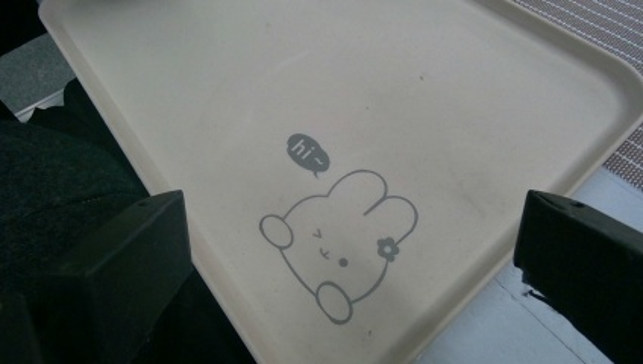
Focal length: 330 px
(1) Which is longer, physically speaking: the speech bubble near x=308, y=153 or the grey rabbit drawing near x=341, y=243?
Solution: the grey rabbit drawing
(2) Toward the cream tray near x=455, y=114: must the speech bubble near x=308, y=153 shift left or right in the frame?
Solution: right
(3) In terms of the image's left and right, which way does the cream tray near x=455, y=114 go to reach the grey rabbit drawing near x=341, y=243?
Solution: left
(4) Moving the grey rabbit drawing near x=341, y=243 toward the cream tray near x=455, y=114: up or down, as seen in the picture?
Solution: up
(5) Which vertical direction in the frame gets the speech bubble near x=308, y=153 over to the grey rabbit drawing near x=341, y=243?
Solution: down
